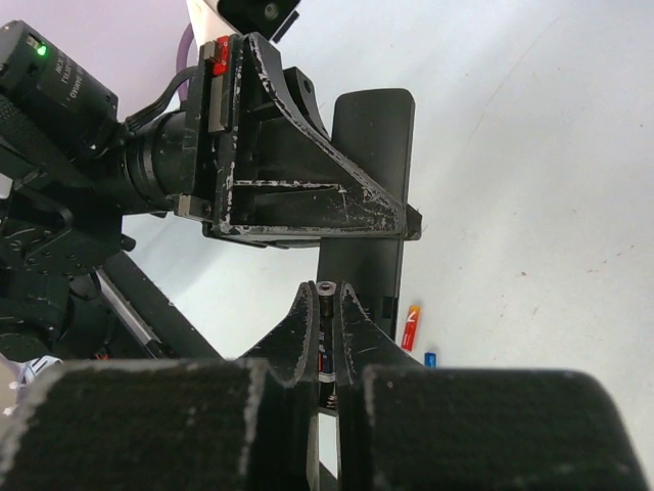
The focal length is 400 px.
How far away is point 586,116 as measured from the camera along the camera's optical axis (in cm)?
43.3

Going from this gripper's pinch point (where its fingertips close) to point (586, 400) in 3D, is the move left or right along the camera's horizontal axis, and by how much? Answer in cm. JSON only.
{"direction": "right", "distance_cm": 2.2}

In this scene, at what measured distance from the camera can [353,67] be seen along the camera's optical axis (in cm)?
57.1

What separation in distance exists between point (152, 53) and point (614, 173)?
0.66 meters

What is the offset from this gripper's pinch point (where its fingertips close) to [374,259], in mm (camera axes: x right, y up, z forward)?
(22, 12, 42)

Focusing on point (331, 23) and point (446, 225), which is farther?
point (331, 23)

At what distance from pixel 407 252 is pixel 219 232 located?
0.26 metres

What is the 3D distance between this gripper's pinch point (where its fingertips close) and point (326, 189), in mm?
57

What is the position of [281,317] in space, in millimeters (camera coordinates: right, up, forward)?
(-52, -72, 416)

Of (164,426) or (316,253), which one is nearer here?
(164,426)

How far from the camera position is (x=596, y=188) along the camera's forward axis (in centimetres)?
39.2

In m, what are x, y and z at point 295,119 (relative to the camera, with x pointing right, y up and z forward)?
(-0.017, 0.062, 0.193)

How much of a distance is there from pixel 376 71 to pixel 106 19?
1.287ft

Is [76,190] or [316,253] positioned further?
[316,253]

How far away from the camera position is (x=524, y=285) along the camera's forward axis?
0.37 m

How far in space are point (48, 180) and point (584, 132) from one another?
1.589 feet

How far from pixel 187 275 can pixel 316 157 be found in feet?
1.10

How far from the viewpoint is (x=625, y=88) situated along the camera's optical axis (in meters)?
0.44

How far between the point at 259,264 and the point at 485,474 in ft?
1.43

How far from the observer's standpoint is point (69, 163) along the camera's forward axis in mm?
222

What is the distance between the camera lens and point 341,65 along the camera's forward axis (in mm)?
578

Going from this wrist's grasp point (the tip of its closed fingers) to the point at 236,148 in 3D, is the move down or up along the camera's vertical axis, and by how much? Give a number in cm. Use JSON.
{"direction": "up", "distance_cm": 6.5}

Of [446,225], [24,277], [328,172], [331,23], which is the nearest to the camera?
[328,172]

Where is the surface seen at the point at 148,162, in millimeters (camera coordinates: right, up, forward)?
(-104, 49, 225)

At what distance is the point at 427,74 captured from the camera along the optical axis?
526 millimetres

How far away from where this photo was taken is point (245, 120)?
19.7cm

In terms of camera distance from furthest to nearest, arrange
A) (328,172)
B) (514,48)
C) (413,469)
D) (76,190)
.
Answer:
(514,48) → (76,190) → (328,172) → (413,469)
